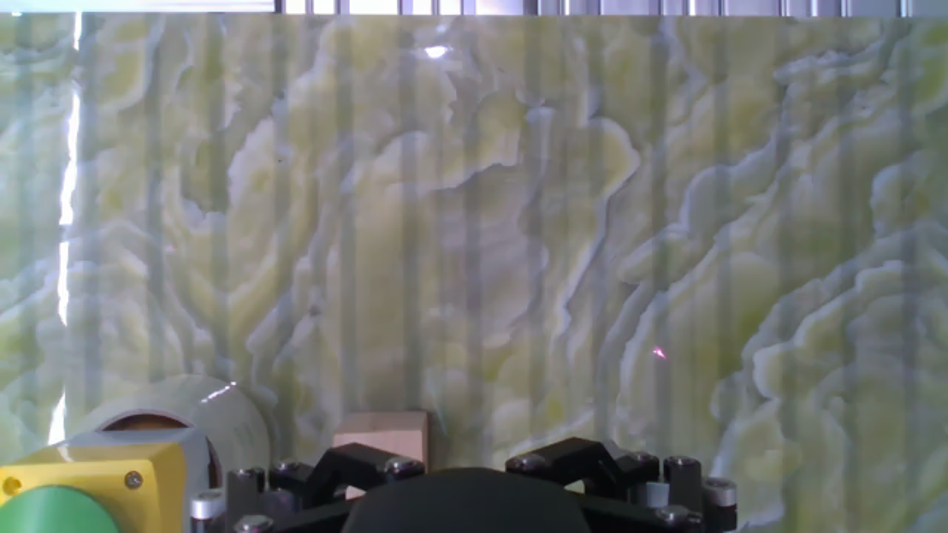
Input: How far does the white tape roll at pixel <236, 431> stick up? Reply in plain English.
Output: It's 5.9 cm tall.
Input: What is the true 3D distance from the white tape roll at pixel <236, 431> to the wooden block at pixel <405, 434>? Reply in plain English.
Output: The distance is about 10.0 cm.
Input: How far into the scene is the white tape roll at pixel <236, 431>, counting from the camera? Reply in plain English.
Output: About 39.0 cm from the camera.
